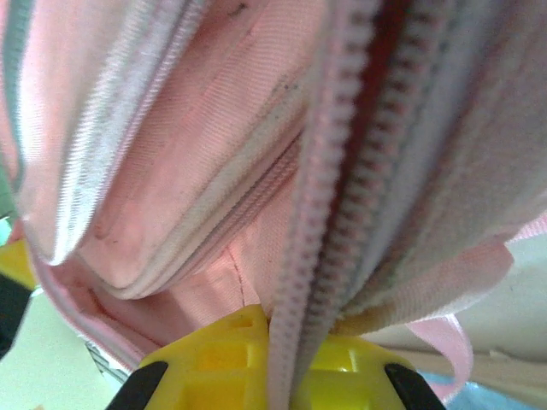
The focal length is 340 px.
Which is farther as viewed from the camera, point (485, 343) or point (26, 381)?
point (26, 381)

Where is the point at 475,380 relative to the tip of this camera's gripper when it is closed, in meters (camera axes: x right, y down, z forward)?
(0.090, 0.045, 0.056)

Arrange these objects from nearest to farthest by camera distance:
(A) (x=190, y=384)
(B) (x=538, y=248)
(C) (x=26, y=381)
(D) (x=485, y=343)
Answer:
1. (A) (x=190, y=384)
2. (B) (x=538, y=248)
3. (D) (x=485, y=343)
4. (C) (x=26, y=381)

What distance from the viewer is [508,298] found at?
0.438 feet

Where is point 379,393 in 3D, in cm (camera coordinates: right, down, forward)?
(1.8, 3.1, 5.5)

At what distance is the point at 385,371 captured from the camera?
0.199 ft

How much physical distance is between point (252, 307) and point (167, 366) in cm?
3.1

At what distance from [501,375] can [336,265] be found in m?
0.132

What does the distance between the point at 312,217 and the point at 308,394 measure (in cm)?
3.0

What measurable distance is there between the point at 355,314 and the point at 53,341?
2.489 feet

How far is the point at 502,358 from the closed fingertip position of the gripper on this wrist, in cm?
11.6

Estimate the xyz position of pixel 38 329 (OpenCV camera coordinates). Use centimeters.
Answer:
(-43.7, 23.3, 62.3)

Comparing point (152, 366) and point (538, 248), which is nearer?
point (152, 366)

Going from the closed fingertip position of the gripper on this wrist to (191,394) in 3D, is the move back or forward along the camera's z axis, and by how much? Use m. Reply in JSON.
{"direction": "back", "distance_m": 0.035}

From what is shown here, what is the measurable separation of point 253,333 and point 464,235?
0.057 metres

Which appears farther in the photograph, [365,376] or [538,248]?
[538,248]

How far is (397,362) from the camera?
64mm

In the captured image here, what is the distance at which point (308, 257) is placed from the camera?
64 mm

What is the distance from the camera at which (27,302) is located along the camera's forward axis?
0.233m

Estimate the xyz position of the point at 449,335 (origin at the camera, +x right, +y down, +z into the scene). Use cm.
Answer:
(8.0, 5.9, 15.0)

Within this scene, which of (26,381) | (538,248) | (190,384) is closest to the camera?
(190,384)

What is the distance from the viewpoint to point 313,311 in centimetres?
6.8

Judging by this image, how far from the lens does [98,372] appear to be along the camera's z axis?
724 millimetres

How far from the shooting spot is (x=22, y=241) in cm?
24.4

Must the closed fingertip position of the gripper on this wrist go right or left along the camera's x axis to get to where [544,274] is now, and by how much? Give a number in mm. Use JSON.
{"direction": "right", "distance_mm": 99}

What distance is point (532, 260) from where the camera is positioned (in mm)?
122
